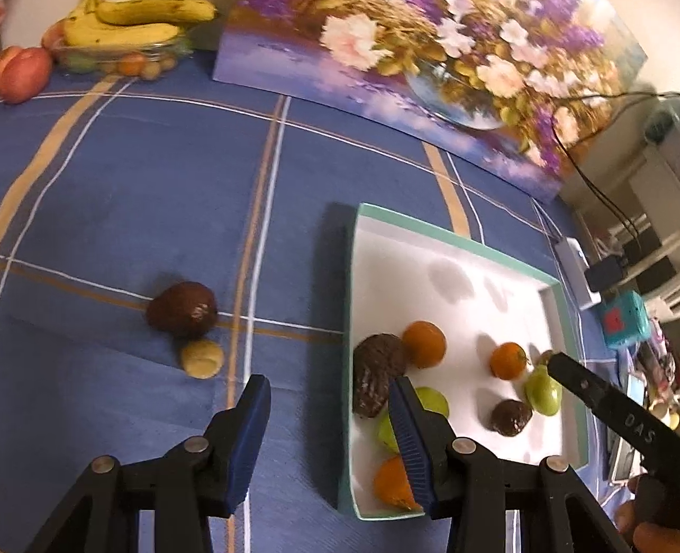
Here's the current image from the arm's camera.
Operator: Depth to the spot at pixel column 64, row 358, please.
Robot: 0.144 m.
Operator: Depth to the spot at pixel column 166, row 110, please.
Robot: 0.271 m.
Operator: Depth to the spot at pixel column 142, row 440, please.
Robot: 0.146 m.
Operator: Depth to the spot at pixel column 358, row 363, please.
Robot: 0.200 m.
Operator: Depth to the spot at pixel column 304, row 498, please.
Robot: 0.166 m.
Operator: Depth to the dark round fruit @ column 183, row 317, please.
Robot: 0.168 m.
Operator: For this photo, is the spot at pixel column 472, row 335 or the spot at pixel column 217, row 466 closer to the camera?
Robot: The spot at pixel column 217, row 466.
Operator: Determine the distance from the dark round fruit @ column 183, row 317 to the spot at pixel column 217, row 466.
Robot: 0.120 m.
